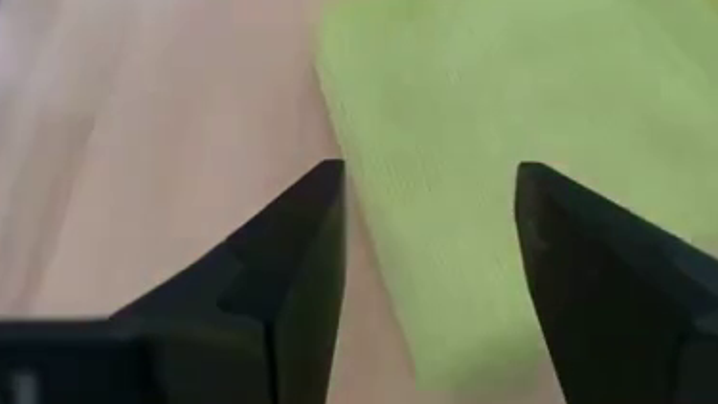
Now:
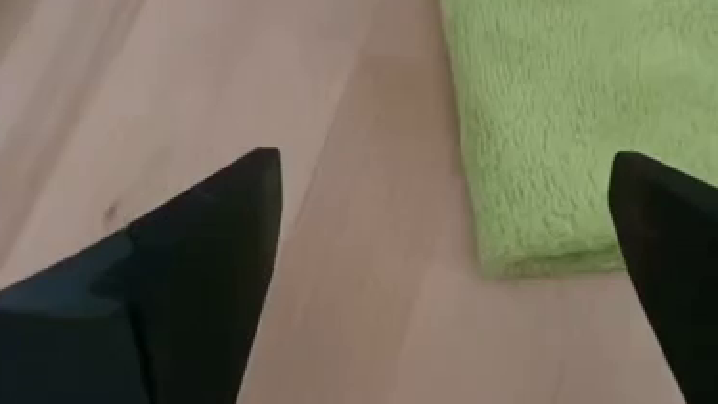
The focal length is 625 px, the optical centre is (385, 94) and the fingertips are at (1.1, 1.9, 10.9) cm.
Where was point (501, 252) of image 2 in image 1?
[438, 368]
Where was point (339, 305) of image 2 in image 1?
out of view
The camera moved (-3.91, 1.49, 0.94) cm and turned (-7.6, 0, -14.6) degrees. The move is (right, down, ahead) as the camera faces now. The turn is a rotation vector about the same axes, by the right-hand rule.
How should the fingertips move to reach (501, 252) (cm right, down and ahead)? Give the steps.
Match in image 1: (438, 368)
Lens distortion: small
Without the rotation = (438, 368) rotated by (7.6, 0, 14.6) degrees = (378, 279)
Parallax in x = 378 - 501 = -123 px
Pixels from centre = 378 - 385 = -7 px
Depth = (focal length * move right - pixels from centre * move ahead) / parallax = (625 * (-3.91) - (-7) * 0.94) / (-123) = (-2443.75 - (-6.58)) / (-123) = -2437.17 / (-123) = 19.8 cm
Right of the camera = (x - centre x) * depth / focal length = (501 - 385) * 19.8 / 625 = 3.7 cm
Down from the camera = (y - centre y) * depth / focal length = (252 - 94) * 19.8 / 625 = 5.0 cm
Offset = (right, down, depth) - fingertips = (3.7, 5.0, 19.8) - (1.1, 1.9, 10.9) = (2.6, 3.1, 8.9) cm
Would closing now pinch that exact spot? no
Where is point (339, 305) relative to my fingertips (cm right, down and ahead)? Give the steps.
Match in image 1: out of view, so can't triangulate
Depth: about 19.8 cm
Right of the camera = (x - centre x) * depth / focal length = (339 - 385) * 19.8 / 625 = -1.5 cm
Down from the camera = (y - centre y) * depth / focal length = (305 - 94) * 19.8 / 625 = 6.7 cm
Offset = (right, down, depth) - fingertips = (-1.5, 6.7, 19.8) - (1.1, 1.9, 10.9) = (-2.6, 4.8, 8.9) cm
Would closing now pinch that exact spot? no
